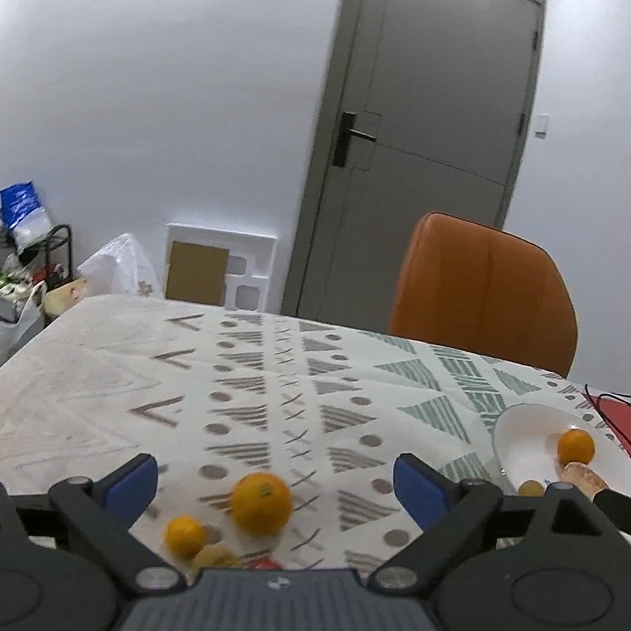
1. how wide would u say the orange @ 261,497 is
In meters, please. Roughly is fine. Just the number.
0.04
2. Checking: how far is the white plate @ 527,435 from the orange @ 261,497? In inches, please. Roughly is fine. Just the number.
11
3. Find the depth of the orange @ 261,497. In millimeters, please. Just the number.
229
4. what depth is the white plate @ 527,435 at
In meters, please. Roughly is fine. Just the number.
0.35
